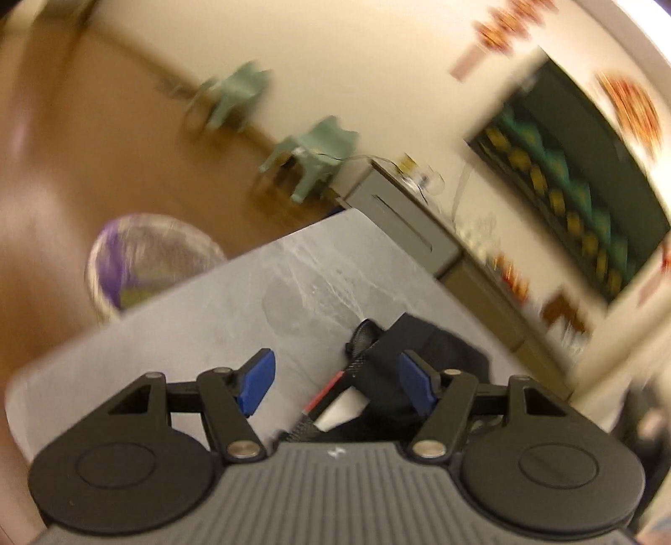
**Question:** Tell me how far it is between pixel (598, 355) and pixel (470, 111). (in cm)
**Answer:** 189.3

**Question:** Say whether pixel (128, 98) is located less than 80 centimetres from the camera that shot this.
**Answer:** No

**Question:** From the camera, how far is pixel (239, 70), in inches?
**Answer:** 70.5

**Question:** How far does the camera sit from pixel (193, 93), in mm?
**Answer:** 1994

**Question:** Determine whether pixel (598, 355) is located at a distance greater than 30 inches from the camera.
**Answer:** Yes

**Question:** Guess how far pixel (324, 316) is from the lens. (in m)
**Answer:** 0.356

